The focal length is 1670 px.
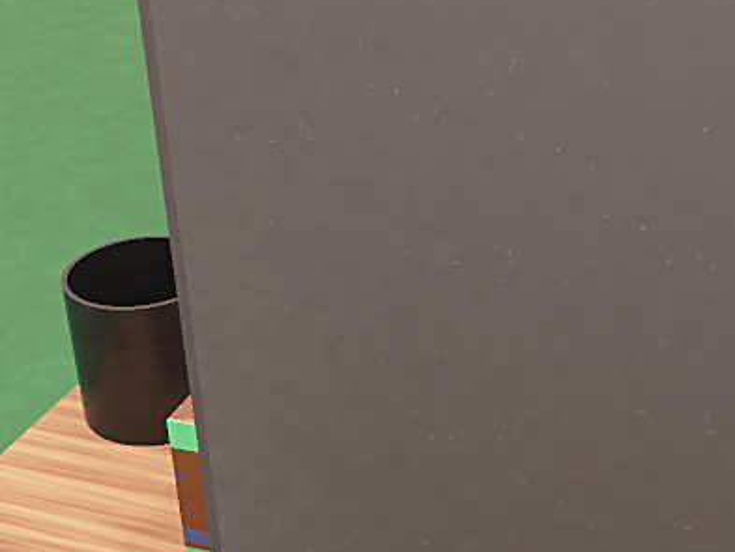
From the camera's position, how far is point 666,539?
0.967 feet

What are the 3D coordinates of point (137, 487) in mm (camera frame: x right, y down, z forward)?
(-123, 113, 896)

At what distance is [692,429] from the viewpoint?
278mm

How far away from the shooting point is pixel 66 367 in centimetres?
247.5

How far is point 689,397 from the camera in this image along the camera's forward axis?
276mm

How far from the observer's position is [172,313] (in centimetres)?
89.5

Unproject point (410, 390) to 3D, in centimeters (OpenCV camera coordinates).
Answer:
(0.9, 2.5, 36.5)

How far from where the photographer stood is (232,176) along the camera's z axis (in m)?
0.415

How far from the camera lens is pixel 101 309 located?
35.09 inches

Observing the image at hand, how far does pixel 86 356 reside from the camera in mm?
916

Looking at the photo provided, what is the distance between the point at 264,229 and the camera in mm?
407
